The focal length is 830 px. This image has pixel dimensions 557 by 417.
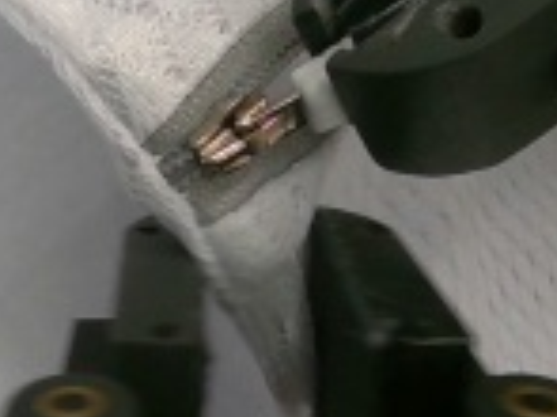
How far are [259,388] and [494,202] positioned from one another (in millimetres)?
71

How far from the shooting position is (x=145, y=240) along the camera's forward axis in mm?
95

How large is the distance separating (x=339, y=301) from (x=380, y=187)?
0.206 ft

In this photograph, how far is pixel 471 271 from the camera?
0.159m

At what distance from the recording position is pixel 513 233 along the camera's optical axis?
170mm

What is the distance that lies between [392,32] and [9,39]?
2.90 inches

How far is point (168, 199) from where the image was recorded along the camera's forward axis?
87mm

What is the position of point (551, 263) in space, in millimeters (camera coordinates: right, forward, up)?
(54, 175, -11)

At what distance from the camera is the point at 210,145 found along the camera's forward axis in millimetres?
88

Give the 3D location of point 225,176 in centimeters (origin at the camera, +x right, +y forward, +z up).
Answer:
(-0.6, 9.0, 0.3)

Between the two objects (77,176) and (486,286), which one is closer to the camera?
(77,176)

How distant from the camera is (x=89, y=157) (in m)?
0.128

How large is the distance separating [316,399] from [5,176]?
0.059m

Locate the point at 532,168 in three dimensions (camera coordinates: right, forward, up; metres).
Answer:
(0.051, 0.178, 0.008)

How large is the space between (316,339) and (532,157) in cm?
10.0

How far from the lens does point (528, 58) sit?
0.244 feet

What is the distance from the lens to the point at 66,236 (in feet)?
0.402

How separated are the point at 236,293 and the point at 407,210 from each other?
0.063m

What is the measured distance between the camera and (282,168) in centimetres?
9.3
